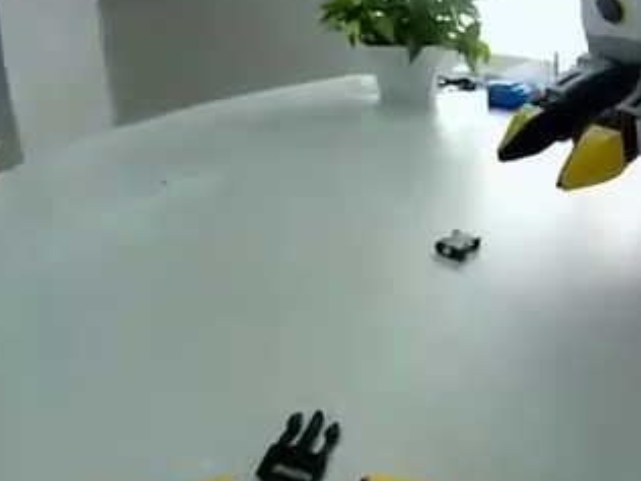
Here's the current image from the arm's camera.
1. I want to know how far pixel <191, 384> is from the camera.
0.165m
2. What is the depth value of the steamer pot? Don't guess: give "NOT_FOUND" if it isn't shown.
NOT_FOUND
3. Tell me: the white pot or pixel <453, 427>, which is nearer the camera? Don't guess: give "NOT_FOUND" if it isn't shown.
pixel <453, 427>
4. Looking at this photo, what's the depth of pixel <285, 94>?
1.133m
